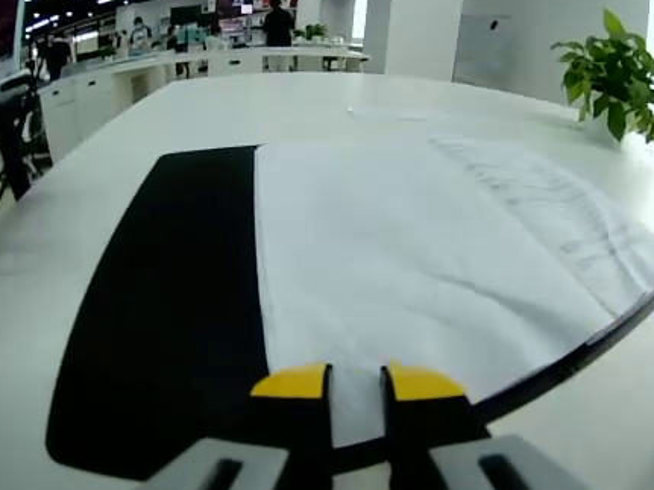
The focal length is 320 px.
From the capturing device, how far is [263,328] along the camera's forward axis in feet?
0.474

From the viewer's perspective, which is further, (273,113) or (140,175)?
(273,113)

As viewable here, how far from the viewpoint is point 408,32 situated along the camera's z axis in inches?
88.49

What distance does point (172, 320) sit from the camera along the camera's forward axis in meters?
0.144

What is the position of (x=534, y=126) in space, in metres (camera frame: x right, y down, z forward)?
(0.444, -0.250, 0.545)

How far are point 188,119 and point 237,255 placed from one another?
1.186 feet

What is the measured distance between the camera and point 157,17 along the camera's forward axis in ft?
15.151

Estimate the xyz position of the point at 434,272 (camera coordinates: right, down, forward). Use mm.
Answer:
(60, 16, 172)

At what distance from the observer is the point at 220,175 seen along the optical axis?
0.901ft

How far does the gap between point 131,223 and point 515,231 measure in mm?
282

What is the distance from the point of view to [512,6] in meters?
2.120

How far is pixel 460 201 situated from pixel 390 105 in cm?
38.0

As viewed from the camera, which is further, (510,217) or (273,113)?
(273,113)

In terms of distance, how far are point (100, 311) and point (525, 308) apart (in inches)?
9.07

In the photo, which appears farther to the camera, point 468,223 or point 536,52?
point 536,52

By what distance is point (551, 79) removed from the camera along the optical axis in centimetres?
198.4

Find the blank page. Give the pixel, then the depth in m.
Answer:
(384,249), 0.189 m

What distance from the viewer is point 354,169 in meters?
0.280
